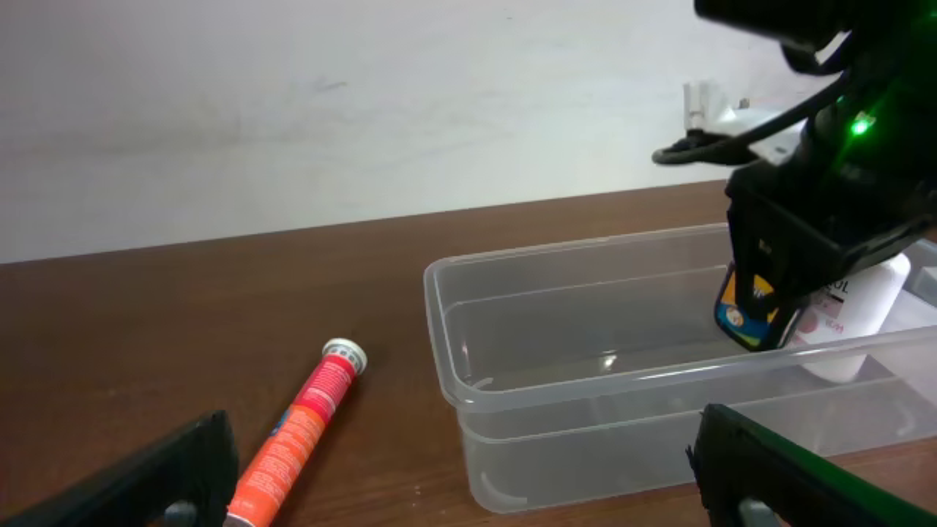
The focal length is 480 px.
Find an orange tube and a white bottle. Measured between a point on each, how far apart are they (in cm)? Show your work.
Orange tube: pixel (265, 483), depth: about 25.9 cm
White bottle: pixel (851, 306), depth: about 30.2 cm
Difference across the image: about 36.9 cm
Depth difference = 30.2 - 25.9 = 4.3 cm
Straight-line distance = sqrt(difference across the image^2 + depth difference^2) = sqrt(36.9^2 + 4.3^2) = 37.1 cm
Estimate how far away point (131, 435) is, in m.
0.326
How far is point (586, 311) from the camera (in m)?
0.348
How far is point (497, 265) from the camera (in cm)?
31.8
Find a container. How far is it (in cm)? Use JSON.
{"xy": [587, 357], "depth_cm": 36.9}
